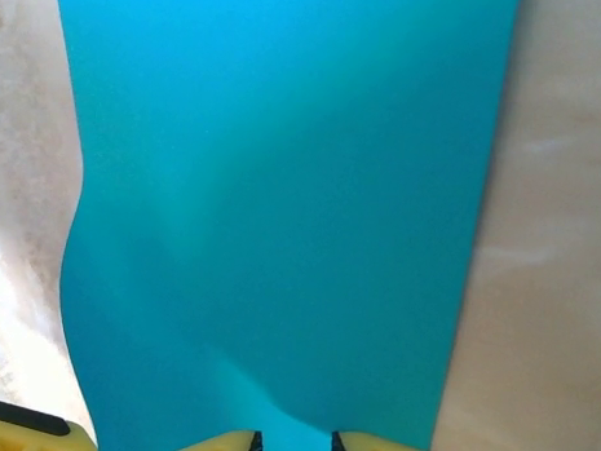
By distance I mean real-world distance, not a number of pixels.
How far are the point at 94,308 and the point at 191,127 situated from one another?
0.246 ft

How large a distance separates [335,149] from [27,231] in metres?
0.132

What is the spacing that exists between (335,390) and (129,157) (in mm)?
65

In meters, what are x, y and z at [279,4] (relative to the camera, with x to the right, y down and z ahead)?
(-0.003, -0.030, 0.072)

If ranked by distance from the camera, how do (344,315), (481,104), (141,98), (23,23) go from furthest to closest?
(23,23) > (141,98) > (344,315) > (481,104)

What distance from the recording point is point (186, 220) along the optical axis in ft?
0.335

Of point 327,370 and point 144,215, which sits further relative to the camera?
point 144,215

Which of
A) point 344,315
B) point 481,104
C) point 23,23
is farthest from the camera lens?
point 23,23

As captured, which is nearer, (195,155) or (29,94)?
(195,155)

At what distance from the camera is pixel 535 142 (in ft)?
0.181

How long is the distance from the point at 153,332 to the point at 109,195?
35 mm

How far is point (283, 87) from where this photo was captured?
7.6 centimetres

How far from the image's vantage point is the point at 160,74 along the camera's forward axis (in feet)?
0.310

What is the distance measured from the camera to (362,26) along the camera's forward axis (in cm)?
6.5

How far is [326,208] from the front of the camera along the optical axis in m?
0.077

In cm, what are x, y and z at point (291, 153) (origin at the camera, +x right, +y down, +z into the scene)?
(-0.1, -1.1, 7.9)

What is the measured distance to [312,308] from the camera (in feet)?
0.280

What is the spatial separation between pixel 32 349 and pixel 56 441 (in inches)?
3.88

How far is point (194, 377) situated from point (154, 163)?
51 millimetres

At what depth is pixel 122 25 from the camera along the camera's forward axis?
0.321 feet

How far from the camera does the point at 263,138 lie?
0.082m

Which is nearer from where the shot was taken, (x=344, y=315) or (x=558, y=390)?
(x=558, y=390)

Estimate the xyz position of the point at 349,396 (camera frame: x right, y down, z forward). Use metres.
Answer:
(0.008, 0.029, 0.085)
